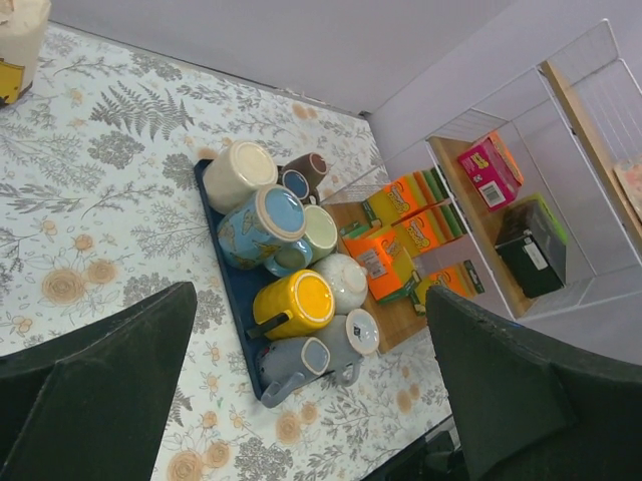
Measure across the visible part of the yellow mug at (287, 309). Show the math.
True span ~ 11.1 cm
Edge pixels: (257, 323), (330, 291)
Span in pixels = sqrt((330 - 257)**2 + (323 - 291)**2) = 80 px
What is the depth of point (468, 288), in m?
0.736
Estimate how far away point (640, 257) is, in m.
0.442
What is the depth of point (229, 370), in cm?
50.2
